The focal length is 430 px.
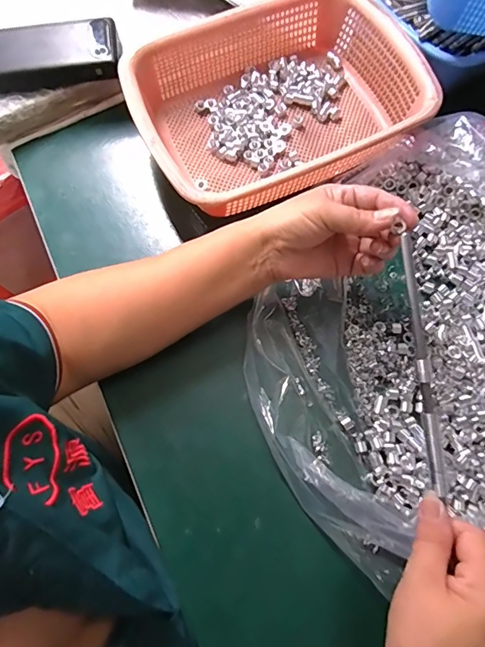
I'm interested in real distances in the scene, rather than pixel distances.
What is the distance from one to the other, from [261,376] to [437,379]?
0.537ft

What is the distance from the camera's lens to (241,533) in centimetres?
38.2

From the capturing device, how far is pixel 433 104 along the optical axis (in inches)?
16.32

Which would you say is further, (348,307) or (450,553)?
(348,307)

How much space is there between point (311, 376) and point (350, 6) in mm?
413

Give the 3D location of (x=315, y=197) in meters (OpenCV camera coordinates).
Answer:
(0.061, -0.106, 0.359)

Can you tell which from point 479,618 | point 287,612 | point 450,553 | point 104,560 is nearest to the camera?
point 104,560

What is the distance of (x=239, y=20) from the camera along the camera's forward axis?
1.495ft

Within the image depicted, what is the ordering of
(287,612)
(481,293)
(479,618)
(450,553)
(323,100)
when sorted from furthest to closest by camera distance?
(323,100), (481,293), (287,612), (450,553), (479,618)

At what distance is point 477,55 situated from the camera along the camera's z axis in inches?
17.34

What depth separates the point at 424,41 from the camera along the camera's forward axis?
1.446 ft

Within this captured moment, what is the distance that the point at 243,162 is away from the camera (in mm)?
477

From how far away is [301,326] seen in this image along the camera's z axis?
42.6 centimetres

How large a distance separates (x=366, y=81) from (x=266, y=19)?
135mm

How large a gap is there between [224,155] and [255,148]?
36 millimetres

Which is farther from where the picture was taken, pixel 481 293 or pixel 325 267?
pixel 481 293

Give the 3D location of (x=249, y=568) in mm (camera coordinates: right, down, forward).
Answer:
(6, 208, 382)

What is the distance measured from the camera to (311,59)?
522 millimetres

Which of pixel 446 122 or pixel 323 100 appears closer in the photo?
pixel 446 122

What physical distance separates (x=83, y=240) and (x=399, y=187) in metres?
0.345

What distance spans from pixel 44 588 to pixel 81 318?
0.667 feet

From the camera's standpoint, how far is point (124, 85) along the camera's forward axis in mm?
415

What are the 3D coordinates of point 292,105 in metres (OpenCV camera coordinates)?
(0.058, -0.256, 0.495)
